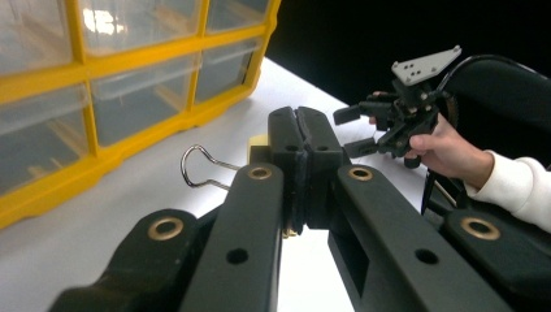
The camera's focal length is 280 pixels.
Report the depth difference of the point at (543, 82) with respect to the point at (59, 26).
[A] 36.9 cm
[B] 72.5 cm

B

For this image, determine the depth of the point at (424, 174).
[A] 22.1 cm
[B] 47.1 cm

B

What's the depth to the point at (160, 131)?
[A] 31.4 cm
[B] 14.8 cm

A

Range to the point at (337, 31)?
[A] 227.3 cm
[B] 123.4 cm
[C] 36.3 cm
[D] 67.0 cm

B

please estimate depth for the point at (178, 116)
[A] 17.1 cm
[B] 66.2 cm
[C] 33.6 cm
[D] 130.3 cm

C

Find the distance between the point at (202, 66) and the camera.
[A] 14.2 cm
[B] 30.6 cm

B

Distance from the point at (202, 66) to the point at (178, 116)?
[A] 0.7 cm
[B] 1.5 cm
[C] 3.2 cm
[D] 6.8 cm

D

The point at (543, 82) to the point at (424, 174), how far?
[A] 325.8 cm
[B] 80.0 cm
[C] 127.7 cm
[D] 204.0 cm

B

